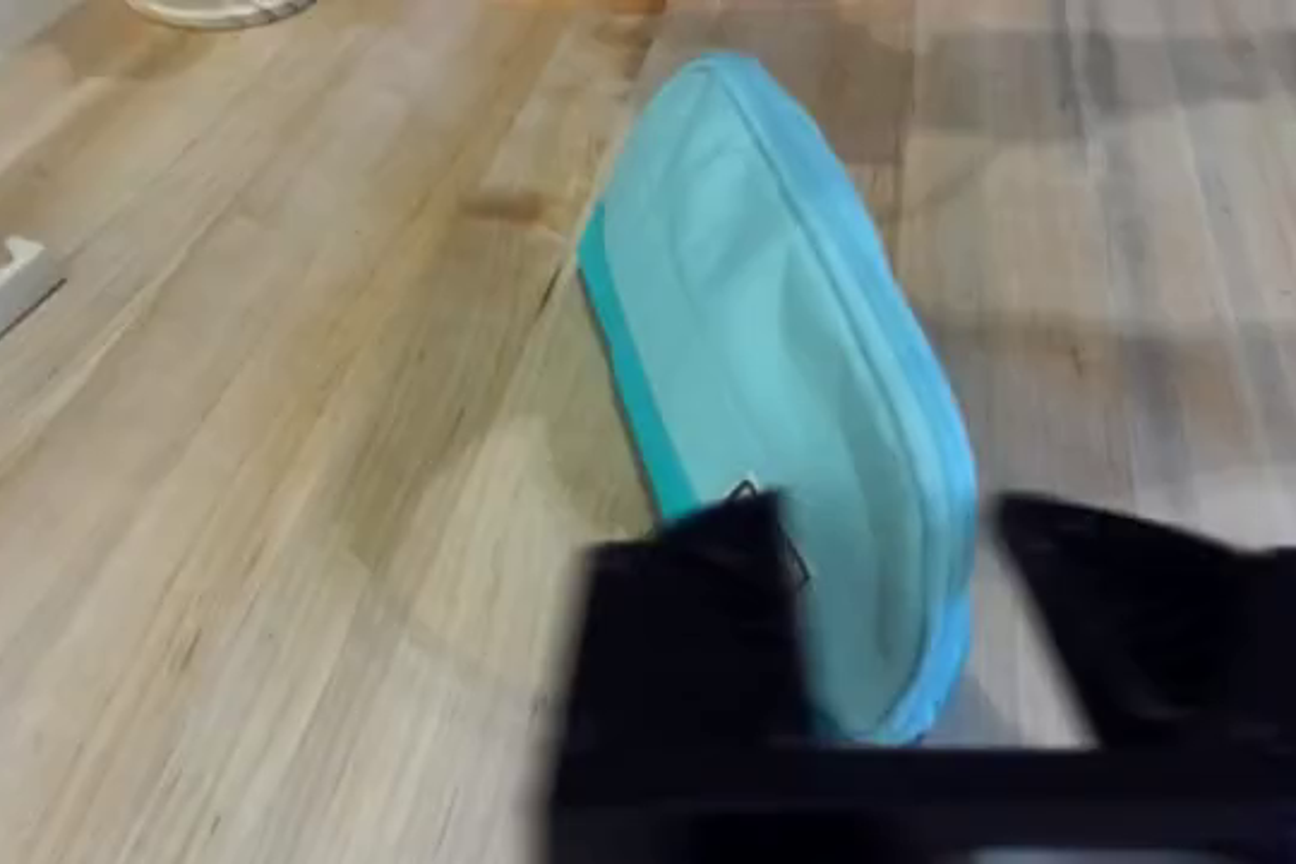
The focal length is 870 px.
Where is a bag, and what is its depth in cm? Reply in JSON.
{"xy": [783, 387], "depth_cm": 23.3}
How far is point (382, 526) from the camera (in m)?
0.277
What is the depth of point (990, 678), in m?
0.266
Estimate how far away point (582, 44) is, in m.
0.451
